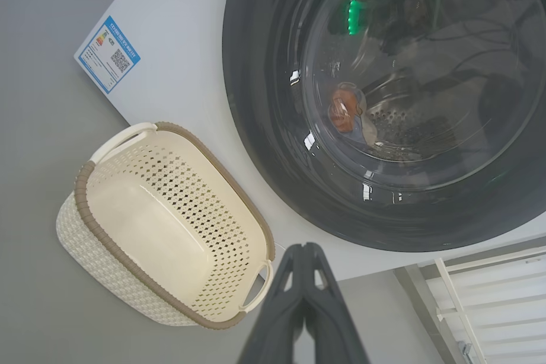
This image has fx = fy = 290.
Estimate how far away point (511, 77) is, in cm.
31.8
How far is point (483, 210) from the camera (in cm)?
37.8
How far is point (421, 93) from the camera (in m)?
0.38
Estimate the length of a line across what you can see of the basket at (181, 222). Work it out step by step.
Physical size ≈ 22.7 cm
Edge pixels: (112, 292), (229, 175)
Size in pixels = √((229 − 112)² + (292 − 175)²) = 165 px
